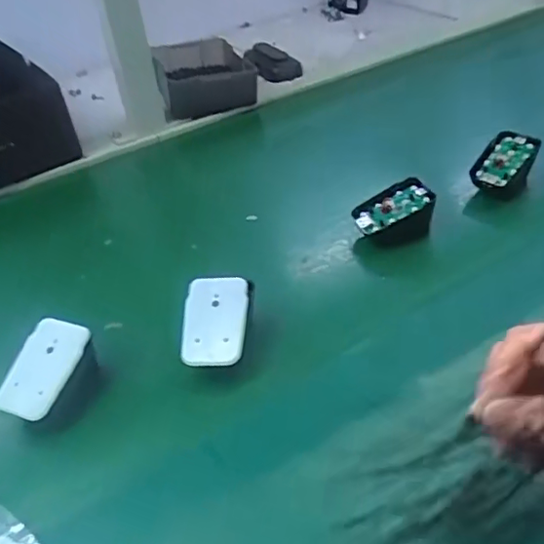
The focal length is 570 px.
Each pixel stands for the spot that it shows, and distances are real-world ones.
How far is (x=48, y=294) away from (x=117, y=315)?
0.08 m

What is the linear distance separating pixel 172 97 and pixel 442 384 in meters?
0.47

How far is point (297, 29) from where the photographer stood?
92.7 cm

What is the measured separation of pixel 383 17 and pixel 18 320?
77.2 cm

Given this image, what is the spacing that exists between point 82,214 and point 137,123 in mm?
147

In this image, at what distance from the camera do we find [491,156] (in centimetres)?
55.5

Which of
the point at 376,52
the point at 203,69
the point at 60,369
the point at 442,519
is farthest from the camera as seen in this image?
the point at 376,52

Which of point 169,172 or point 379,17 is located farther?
point 379,17

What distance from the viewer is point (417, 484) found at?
0.36 m

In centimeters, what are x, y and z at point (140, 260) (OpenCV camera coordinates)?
(-16.2, -1.4, 70.6)

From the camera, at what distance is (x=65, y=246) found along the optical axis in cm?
64.9

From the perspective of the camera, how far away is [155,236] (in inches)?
27.98

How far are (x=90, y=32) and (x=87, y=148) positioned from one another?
0.24m

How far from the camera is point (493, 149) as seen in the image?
55.7 centimetres

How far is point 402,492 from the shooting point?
365mm

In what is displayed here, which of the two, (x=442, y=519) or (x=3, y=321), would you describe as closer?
(x=442, y=519)

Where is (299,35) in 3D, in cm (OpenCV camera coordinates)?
(4.5, -38.6, 93.4)

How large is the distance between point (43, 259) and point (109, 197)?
10.2 centimetres

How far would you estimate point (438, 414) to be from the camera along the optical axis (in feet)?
1.28

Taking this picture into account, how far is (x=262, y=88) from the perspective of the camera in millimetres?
782

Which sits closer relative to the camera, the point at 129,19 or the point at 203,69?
the point at 129,19

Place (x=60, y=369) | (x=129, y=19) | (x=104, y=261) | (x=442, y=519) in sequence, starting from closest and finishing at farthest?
(x=442, y=519)
(x=60, y=369)
(x=129, y=19)
(x=104, y=261)

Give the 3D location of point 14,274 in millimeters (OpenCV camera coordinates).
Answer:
(-287, 3, 637)
